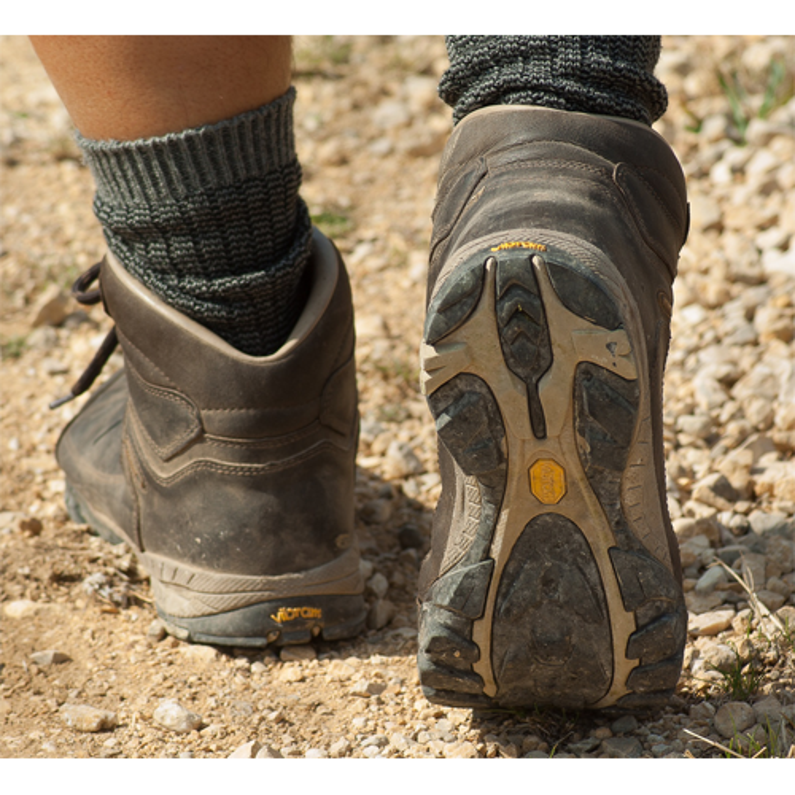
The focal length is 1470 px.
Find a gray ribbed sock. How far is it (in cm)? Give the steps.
Position in the image: (212, 223)
Edges: (151, 140), (291, 328)
Size in the image = √((291 - 151)² + (328 - 140)²) = 234 px
True size ≈ 10.7 cm
Distance from the camera = focal length · true size / size in the image = 1470 · 10.7 / 234 = 67.2 cm
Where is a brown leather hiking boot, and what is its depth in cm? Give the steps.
Position in the image: (552, 412)
Edges: (547, 703), (557, 112)
Size in the image = √((557 - 547)² + (703 - 112)²) = 591 px
True size ≈ 23.0 cm
Distance from the camera = focal length · true size / size in the image = 1470 · 23.0 / 591 = 57.2 cm
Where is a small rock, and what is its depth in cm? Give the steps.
Position in the image: (88, 717)
Edges: (61, 713), (115, 722)
Size in the image = √((115 - 61)² + (722 - 713)²) = 55 px
True size ≈ 2.4 cm
Distance from the camera = focal length · true size / size in the image = 1470 · 2.4 / 55 = 64.1 cm
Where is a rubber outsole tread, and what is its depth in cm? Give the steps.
Position in the image: (549, 546)
Edges: (520, 253), (562, 705)
Size in the image = √((562 - 520)² + (705 - 253)²) = 454 px
True size ≈ 17.7 cm
Distance from the camera = focal length · true size / size in the image = 1470 · 17.7 / 454 = 57.3 cm
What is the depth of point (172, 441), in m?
0.70
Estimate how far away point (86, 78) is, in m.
0.64
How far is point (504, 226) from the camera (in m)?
0.56
